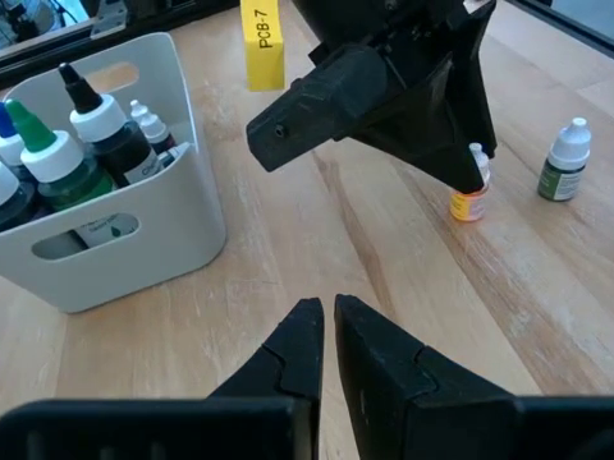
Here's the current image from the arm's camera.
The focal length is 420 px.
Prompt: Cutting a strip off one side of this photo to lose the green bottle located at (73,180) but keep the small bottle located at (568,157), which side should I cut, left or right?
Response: Left.

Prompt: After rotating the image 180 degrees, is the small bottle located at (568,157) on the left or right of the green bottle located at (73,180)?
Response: Left.

